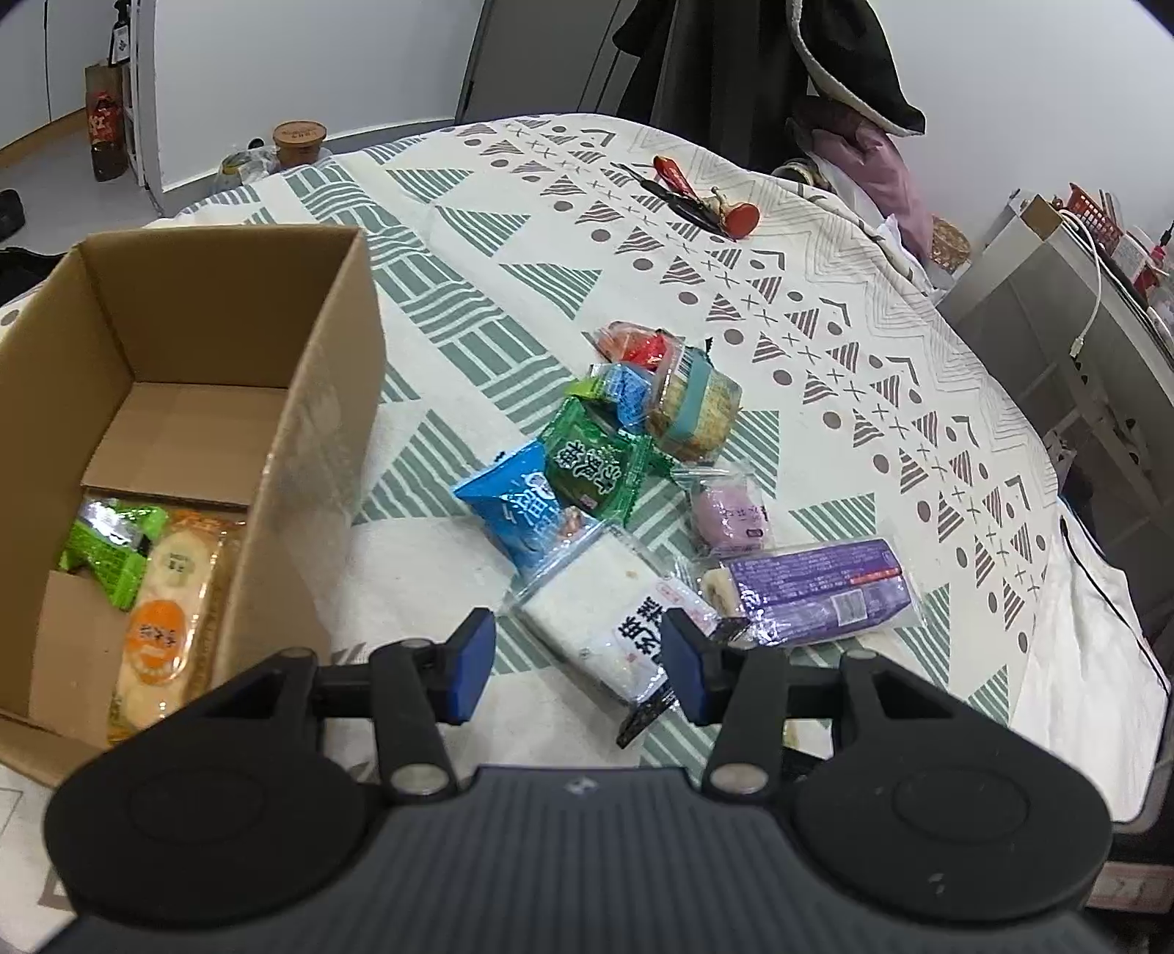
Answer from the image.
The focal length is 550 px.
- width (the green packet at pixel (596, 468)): 1.5 inches
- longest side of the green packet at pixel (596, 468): 2.1 inches
